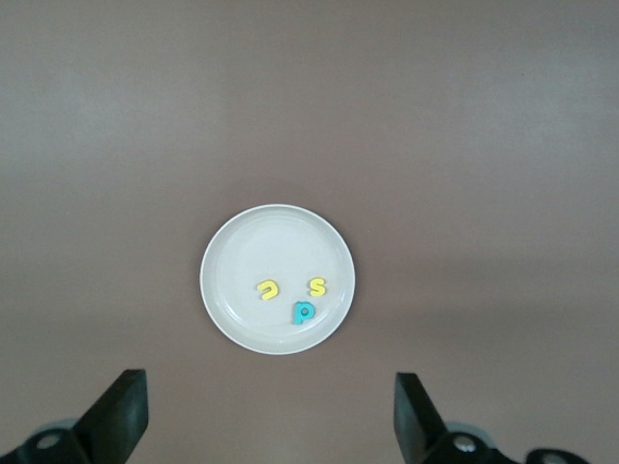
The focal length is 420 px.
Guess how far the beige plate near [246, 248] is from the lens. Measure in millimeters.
Approximately 551 millimeters.
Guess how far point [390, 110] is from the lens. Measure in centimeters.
Approximately 53.2 centimeters.
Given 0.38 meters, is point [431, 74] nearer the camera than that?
No.
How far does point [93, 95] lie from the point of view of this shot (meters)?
Approximately 0.521 meters.
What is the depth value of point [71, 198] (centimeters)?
Approximately 54.0 centimeters.
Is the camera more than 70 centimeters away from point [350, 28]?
No.
